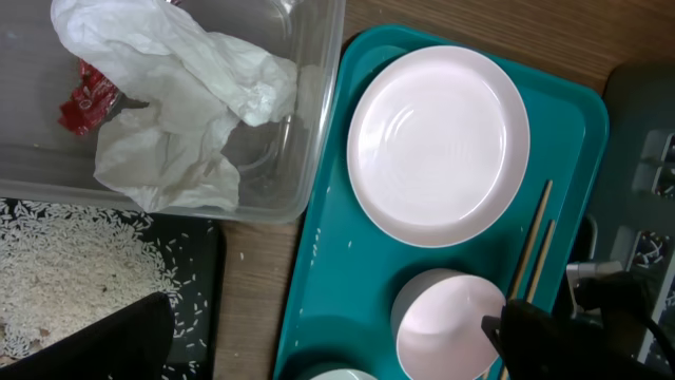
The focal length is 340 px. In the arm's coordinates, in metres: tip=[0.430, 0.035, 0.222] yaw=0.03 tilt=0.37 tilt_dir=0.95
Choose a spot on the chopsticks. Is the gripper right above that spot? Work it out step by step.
Chopsticks: at (533, 243)
Going straight down, the gripper lands at: (290, 213)
Error right in the picture: about 0.274 m
Error up in the picture: about -0.066 m
Picture right, in the arm's axes = (cos(yaw), sin(yaw)) = (cos(0.03), sin(0.03)) = (1.000, 0.030)
Picture up, in the arm's axes = (-sin(yaw), cos(yaw)) = (-0.030, 1.000)
Move = error right * picture right + error up * picture up = 0.274 * (1.000, 0.030) + (-0.066) * (-0.030, 1.000) = (0.276, -0.058) m
New position = tip + move = (0.430, 0.035) + (0.276, -0.058) = (0.706, -0.023) m
Distance to move = sqrt(0.276^2 + (-0.058)^2) = 0.282 m
Lined up (within 0.02 m)? 0.282 >= 0.02, so no
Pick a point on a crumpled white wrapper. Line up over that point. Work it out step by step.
Crumpled white wrapper: at (180, 116)
Going straight down, the gripper lands at: (290, 213)
Error right in the picture: about -0.069 m
Error up in the picture: about 0.061 m
Picture right, in the arm's axes = (cos(yaw), sin(yaw)) = (cos(0.03), sin(0.03)) = (1.000, 0.030)
Picture up, in the arm's axes = (-sin(yaw), cos(yaw)) = (-0.030, 1.000)
Move = error right * picture right + error up * picture up = -0.069 * (1.000, 0.030) + 0.061 * (-0.030, 1.000) = (-0.071, 0.059) m
New position = tip + move = (0.430, 0.035) + (-0.071, 0.059) = (0.359, 0.094) m
Distance to move = sqrt((-0.071)^2 + 0.059^2) = 0.092 m
Lined up to begin with (within 0.02 m)? 0.092 >= 0.02, so no
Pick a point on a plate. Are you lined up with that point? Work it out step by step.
Plate: at (438, 143)
Going straight down, the gripper lands at: (290, 213)
Error right in the picture: about 0.151 m
Error up in the picture: about 0.042 m
Picture right, in the arm's axes = (cos(yaw), sin(yaw)) = (cos(0.03), sin(0.03)) = (1.000, 0.030)
Picture up, in the arm's axes = (-sin(yaw), cos(yaw)) = (-0.030, 1.000)
Move = error right * picture right + error up * picture up = 0.151 * (1.000, 0.030) + 0.042 * (-0.030, 1.000) = (0.150, 0.047) m
New position = tip + move = (0.430, 0.035) + (0.150, 0.047) = (0.580, 0.082) m
Distance to move = sqrt(0.150^2 + 0.047^2) = 0.157 m
Lined up (within 0.02 m)? 0.157 >= 0.02, so no
